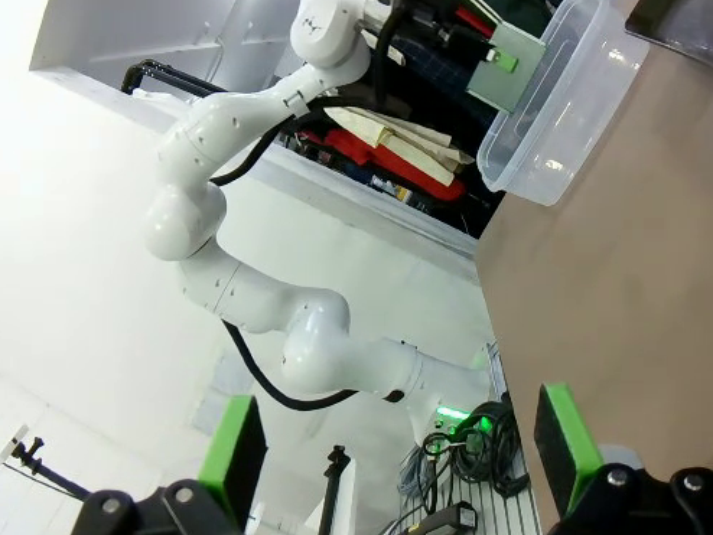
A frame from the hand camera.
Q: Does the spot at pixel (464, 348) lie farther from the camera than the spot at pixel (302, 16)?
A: yes
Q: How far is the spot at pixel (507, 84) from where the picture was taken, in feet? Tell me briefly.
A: Maybe 2.3 feet.
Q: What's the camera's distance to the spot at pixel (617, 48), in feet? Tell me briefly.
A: I'd say 1.9 feet.
